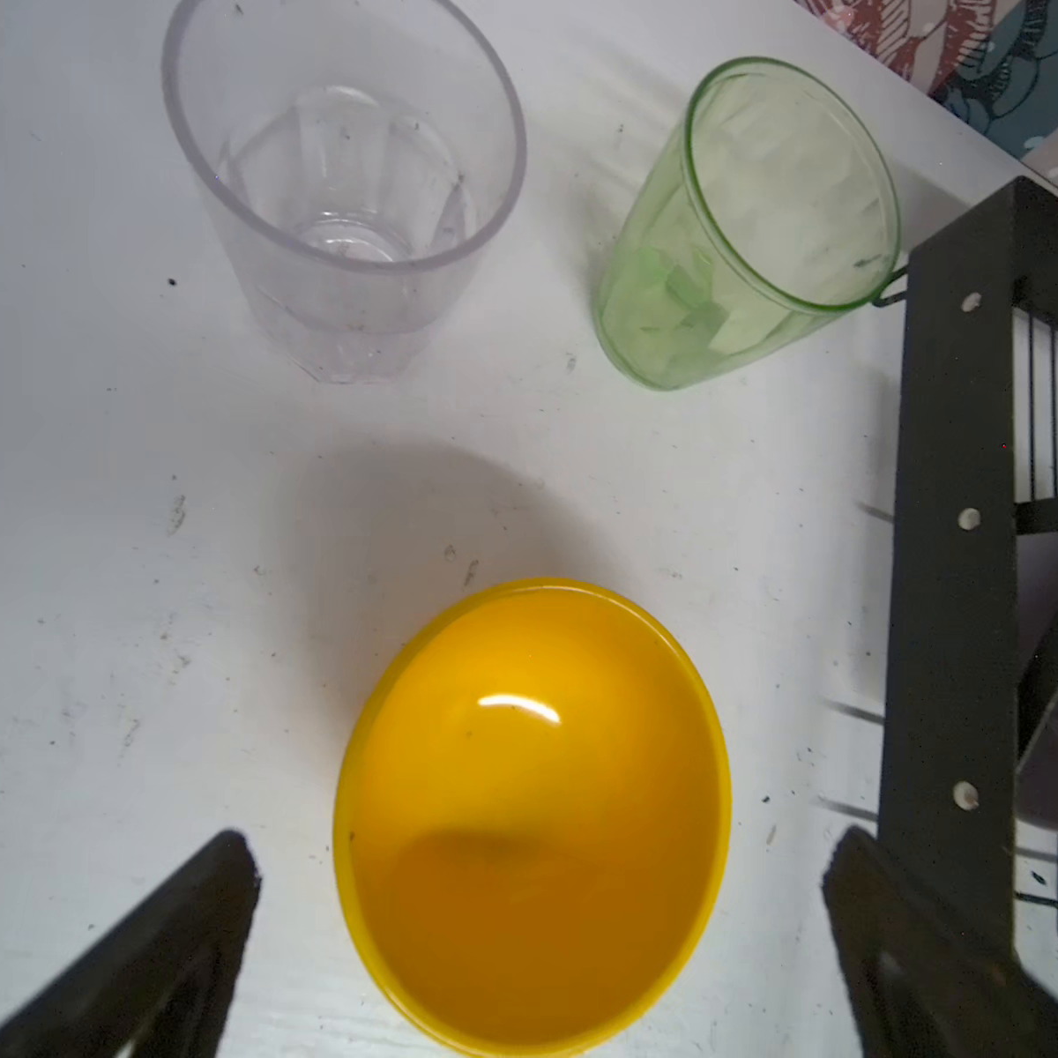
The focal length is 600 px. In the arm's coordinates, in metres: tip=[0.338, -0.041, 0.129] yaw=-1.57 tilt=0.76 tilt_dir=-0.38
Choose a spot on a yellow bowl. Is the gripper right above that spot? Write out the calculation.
Yellow bowl: at (532, 799)
Going straight down, the gripper lands at: (423, 764)
Error right in the picture ≈ 0.039 m
Error up in the picture ≈ -0.014 m
Picture right, in the arm's axes = (cos(yaw), sin(yaw)) = (cos(-1.57), sin(-1.57)) = (0.001, -1.000)
Picture up, in the arm's axes = (-sin(yaw), cos(yaw)) = (1.000, 0.001)
Move = error right · picture right + error up · picture up = 0.039 · (0.001, -1.000) + (-0.014) · (1.000, 0.001) = (-0.014, -0.039) m
Target = tip + move = (0.338, -0.041) + (-0.014, -0.039) = (0.324, -0.080) m
Length of the move = √((-0.014)² + (-0.039)²) = 0.041 m
Lined up (within 0.02 m)? 0.041 ≥ 0.02, so no
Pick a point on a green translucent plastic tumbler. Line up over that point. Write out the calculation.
Green translucent plastic tumbler: at (708, 284)
Going straight down, the gripper lands at: (423, 764)
Error right in the picture ≈ 0.074 m
Error up in the picture ≈ 0.137 m
Picture right, in the arm's axes = (cos(yaw), sin(yaw)) = (cos(-1.57), sin(-1.57)) = (0.001, -1.000)
Picture up, in the arm's axes = (-sin(yaw), cos(yaw)) = (1.000, 0.001)
Move = error right · picture right + error up · picture up = 0.074 · (0.001, -1.000) + 0.137 · (1.000, 0.001) = (0.137, -0.074) m
Target = tip + move = (0.338, -0.041) + (0.137, -0.074) = (0.475, -0.115) m
Length of the move = √(0.137² + (-0.074)²) = 0.156 m
Lined up to begin with (within 0.02 m)? 0.156 ≥ 0.02, so no
